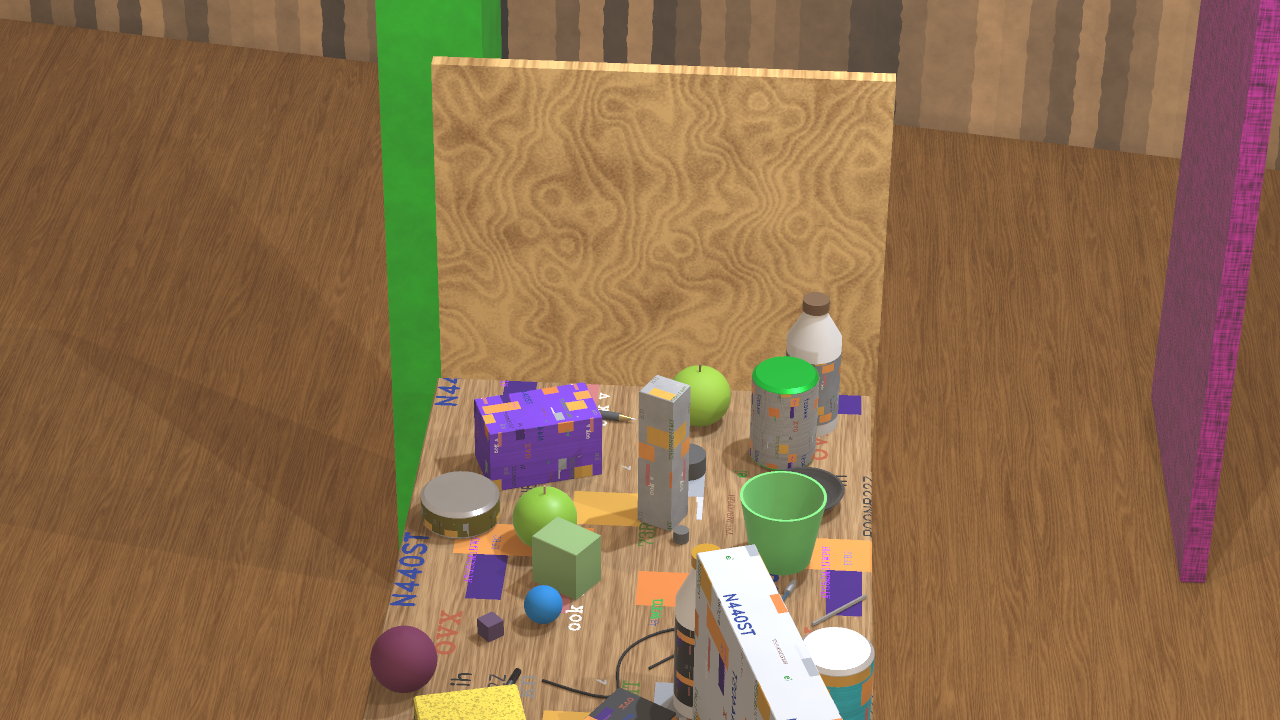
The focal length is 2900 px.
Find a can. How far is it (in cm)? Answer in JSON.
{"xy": [783, 413], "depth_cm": 317.7}
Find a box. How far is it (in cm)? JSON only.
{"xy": [538, 436], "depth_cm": 316.3}
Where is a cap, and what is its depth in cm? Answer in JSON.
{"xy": [681, 534], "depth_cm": 309.9}
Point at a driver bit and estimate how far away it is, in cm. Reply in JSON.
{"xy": [839, 610], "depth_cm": 300.8}
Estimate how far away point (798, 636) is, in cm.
263.5
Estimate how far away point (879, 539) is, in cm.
464.0
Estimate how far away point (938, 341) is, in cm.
513.9
